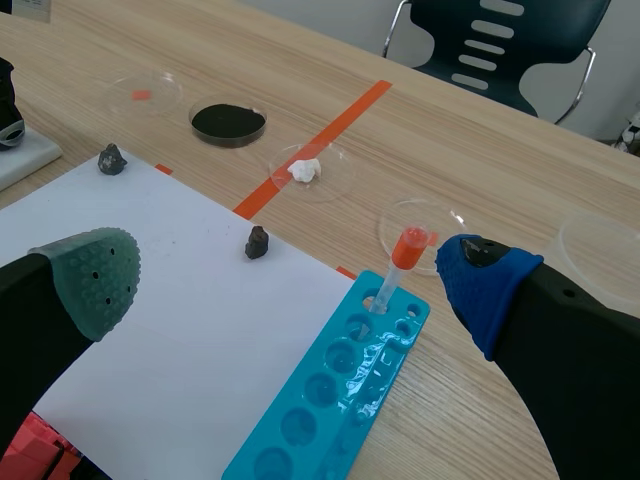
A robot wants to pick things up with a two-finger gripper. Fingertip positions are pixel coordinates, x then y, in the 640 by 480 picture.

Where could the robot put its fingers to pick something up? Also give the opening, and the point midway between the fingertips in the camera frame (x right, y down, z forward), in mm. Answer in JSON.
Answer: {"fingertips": [[92, 151], [136, 176]], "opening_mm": 60, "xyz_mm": [-208, -73, 382]}

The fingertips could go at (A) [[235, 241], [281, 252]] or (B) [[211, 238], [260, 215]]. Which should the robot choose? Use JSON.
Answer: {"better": "A", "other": "misses"}

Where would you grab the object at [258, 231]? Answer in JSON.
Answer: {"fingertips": [[238, 239], [279, 254]]}

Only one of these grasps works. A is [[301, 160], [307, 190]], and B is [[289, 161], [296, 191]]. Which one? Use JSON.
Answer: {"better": "A", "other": "slips"}

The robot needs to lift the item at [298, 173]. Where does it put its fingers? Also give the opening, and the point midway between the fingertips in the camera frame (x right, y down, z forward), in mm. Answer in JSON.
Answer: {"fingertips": [[304, 156], [309, 194]], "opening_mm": 58, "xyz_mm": [-20, -65, 405]}

